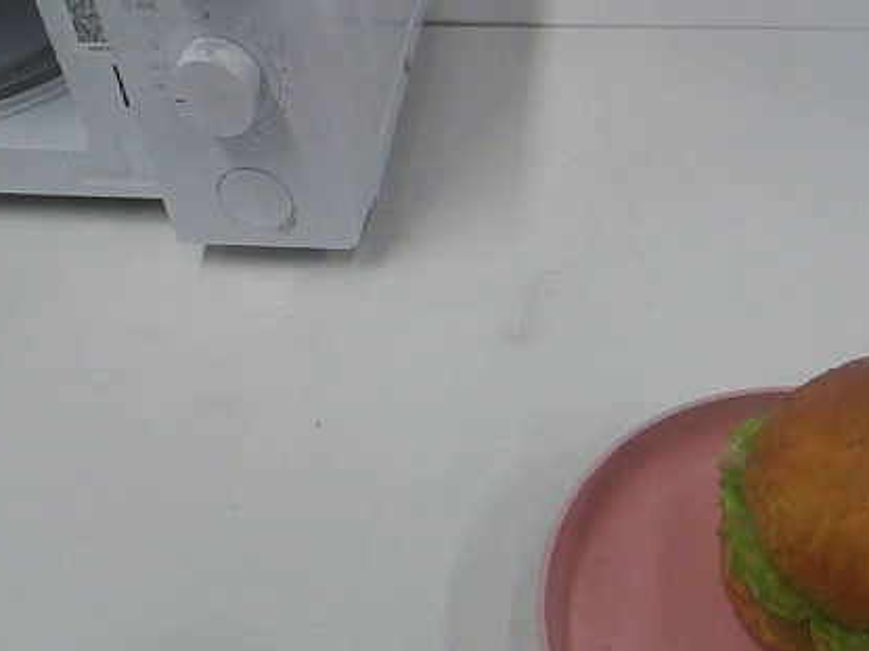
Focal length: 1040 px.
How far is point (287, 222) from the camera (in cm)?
51.0
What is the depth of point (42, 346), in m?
0.501
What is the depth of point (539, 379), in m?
0.477
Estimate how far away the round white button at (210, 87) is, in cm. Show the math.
Actual span ~ 3.7 cm
Edge pixels: (170, 87), (260, 87)
Span in pixels = 260 - 170 = 90 px
Depth = focal length * actual span / span in pixels = 1040 * 3.7 / 90 = 42.8 cm
